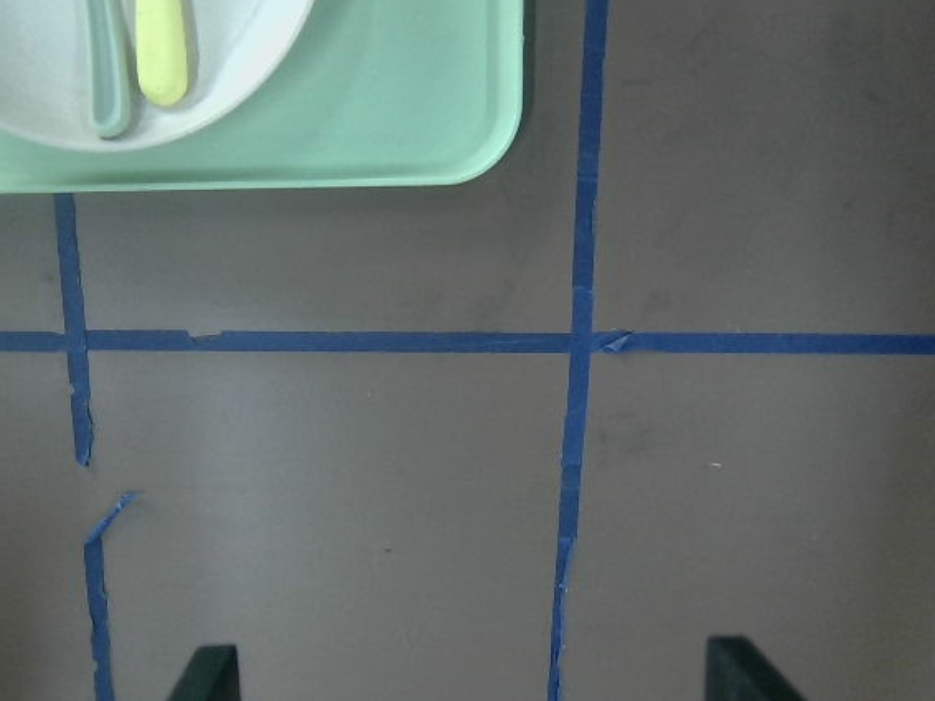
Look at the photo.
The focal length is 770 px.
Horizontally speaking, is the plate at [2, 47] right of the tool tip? No
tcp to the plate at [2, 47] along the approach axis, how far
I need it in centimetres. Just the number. 19.3
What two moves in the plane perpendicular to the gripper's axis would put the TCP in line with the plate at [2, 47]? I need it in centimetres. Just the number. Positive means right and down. (-19.3, -18.7)
